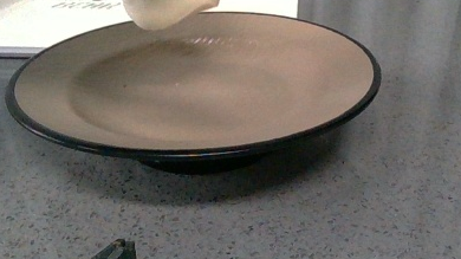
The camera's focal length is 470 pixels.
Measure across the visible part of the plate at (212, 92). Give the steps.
Actual size ~ 20.7 cm
Edge pixels: (8, 92), (376, 92)
Apparent size = 376 - 8 = 368 px
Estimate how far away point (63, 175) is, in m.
0.28
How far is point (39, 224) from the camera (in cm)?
23.9
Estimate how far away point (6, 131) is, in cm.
32.4
